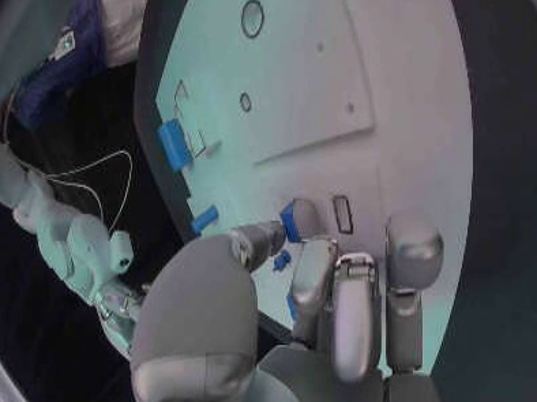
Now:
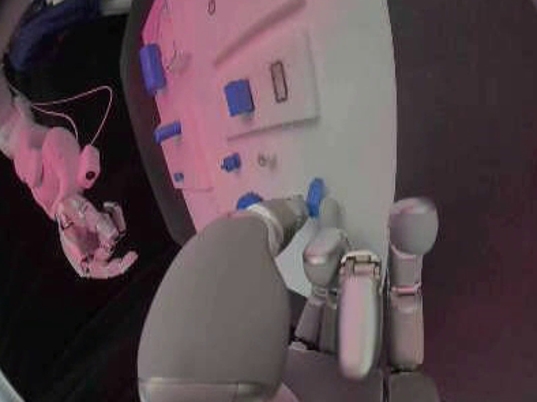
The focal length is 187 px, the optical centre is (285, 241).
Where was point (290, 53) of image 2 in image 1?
[357, 189]
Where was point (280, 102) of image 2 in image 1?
[343, 233]
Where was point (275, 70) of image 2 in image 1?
[338, 203]
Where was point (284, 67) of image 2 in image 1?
[349, 202]
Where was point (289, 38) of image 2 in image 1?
[356, 173]
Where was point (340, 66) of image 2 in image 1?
[410, 211]
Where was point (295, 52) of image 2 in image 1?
[362, 191]
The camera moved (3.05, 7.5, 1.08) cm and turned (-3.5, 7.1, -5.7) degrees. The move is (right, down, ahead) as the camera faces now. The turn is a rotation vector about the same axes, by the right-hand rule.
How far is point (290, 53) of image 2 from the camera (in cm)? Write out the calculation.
Match in image 1: (357, 189)
Lens distortion: too large to triangulate
Estimated depth ≈ 10.3 cm
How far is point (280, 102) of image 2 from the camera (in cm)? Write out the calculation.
Match in image 1: (343, 233)
Lens distortion: too large to triangulate
Estimated depth ≈ 12.7 cm
